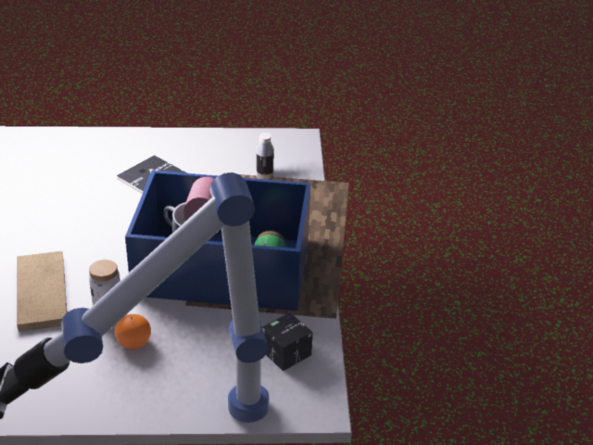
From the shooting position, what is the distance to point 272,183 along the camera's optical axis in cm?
218.5

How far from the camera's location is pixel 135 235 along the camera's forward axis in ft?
6.582

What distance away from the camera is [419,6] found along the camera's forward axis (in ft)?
17.043

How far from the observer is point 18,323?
1.994 m

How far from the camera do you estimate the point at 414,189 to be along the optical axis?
3756 millimetres

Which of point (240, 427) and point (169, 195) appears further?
point (169, 195)

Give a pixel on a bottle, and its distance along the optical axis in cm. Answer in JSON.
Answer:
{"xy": [265, 157], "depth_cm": 244.9}

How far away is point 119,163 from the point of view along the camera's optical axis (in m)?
2.534

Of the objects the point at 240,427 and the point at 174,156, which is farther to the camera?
the point at 174,156

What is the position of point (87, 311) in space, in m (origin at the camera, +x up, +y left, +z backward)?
(-0.144, 0.341, -1.516)

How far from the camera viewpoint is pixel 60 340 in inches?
59.64

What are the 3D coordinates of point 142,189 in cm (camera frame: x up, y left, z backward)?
(8.6, 40.1, -242.0)

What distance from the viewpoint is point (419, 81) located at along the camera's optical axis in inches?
176.84

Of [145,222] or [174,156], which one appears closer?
[145,222]

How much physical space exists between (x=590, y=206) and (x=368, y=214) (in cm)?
89.6

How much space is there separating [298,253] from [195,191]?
0.911 ft

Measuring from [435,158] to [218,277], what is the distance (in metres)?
2.080

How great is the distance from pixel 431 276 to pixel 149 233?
1407mm
